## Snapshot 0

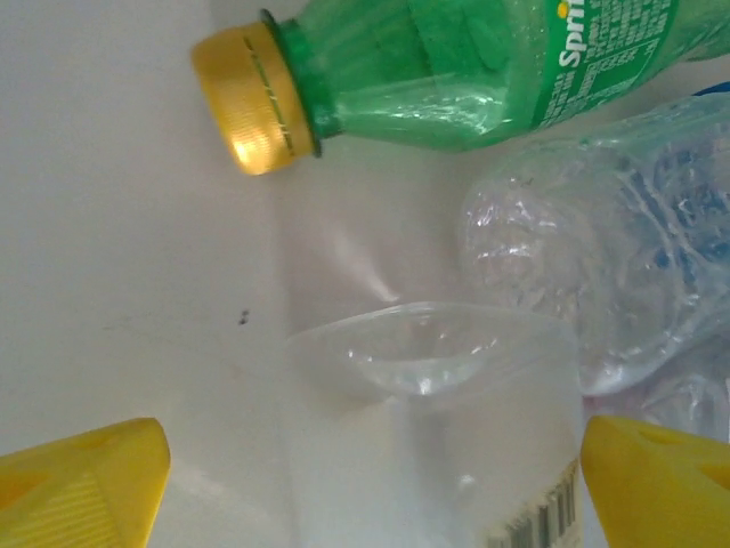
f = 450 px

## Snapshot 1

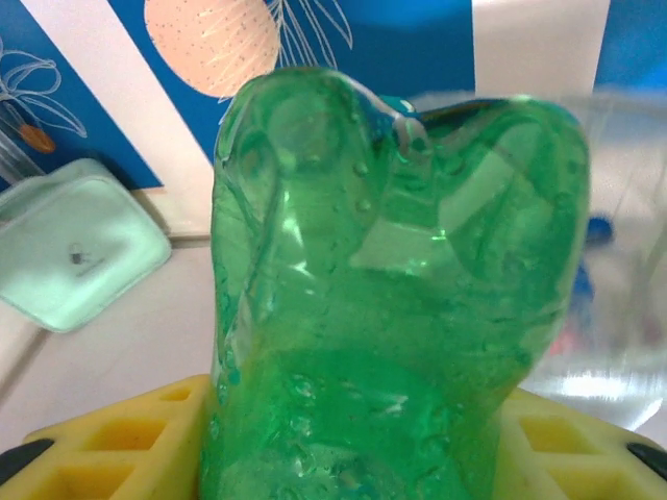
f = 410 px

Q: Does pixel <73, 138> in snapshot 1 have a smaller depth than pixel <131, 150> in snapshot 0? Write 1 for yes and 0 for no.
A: 0
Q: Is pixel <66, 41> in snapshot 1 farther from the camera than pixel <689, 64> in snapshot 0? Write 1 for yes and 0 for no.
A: 1
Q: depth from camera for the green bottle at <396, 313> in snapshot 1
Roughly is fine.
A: 0.07 m
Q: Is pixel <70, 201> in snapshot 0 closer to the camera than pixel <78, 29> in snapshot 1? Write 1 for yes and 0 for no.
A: 1
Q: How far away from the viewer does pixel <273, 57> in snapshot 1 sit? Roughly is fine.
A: 0.50 m
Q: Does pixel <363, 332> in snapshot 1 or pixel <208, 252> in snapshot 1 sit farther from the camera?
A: Pixel <208, 252> in snapshot 1
